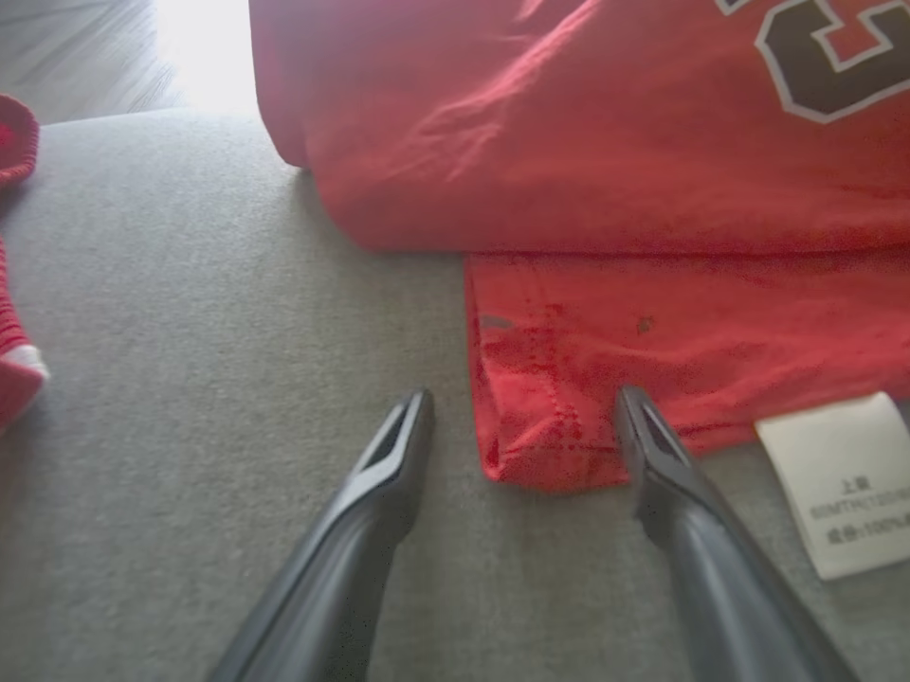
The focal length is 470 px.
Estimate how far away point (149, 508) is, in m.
0.09
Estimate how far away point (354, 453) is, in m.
0.10
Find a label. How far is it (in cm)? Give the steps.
Pixel: (847, 484)
Edges: (826, 406), (880, 567)
Apparent span = √((880 − 826)² + (567 − 406)²) = 170 px
Physical span ≈ 3.1 cm
Depth = focal length × physical span ÷ apparent span = 470 × 3.1 ÷ 170 = 8.6 cm
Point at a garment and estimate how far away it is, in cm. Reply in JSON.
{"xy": [672, 190], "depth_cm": 12.6}
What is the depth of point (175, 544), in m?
0.09
